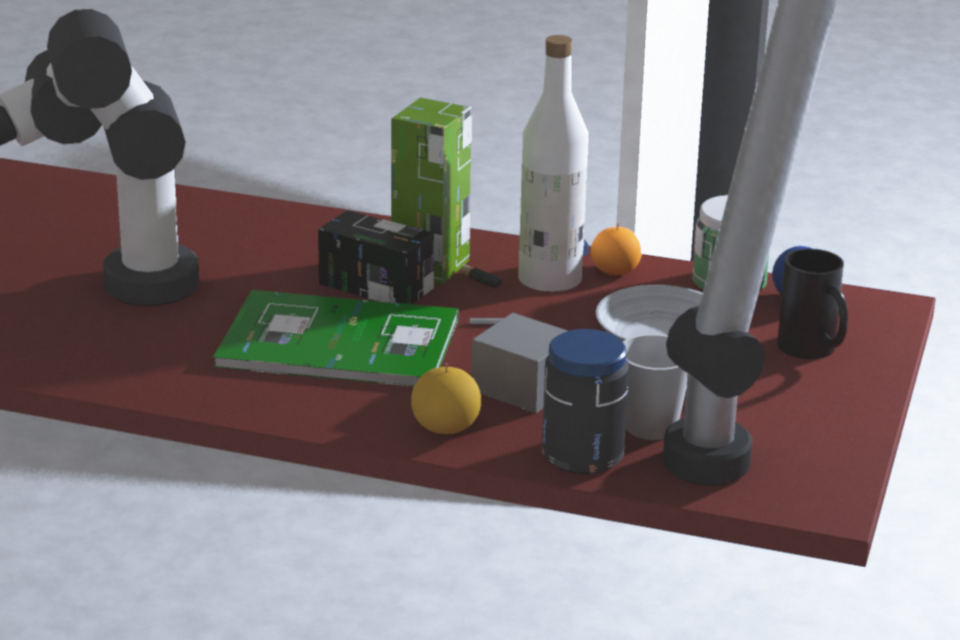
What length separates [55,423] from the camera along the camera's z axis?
13.282 ft

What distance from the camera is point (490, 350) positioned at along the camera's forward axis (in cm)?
228.6

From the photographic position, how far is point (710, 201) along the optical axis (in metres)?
2.54

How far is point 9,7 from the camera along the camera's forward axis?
6101mm

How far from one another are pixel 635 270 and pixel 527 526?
4.095ft

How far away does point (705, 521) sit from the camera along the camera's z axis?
6.952 feet

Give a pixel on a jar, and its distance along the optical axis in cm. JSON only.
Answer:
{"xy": [585, 401], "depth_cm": 213.1}

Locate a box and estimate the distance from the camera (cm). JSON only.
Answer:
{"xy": [375, 258], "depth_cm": 248.4}

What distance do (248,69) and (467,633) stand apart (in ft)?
8.48

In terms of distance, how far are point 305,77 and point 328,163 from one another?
57.3 centimetres

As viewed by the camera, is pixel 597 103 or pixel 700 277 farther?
pixel 597 103

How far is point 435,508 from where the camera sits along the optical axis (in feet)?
12.50

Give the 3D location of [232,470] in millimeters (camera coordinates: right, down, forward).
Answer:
(-451, 274, 3911)

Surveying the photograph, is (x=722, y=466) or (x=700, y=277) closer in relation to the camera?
(x=722, y=466)

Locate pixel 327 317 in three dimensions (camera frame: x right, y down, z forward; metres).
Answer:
(-0.174, -0.003, 2.443)

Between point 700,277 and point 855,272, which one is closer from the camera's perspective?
point 700,277

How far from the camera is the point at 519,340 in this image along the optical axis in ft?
7.53

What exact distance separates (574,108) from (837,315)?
1.251 ft

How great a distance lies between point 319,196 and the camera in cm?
498.8
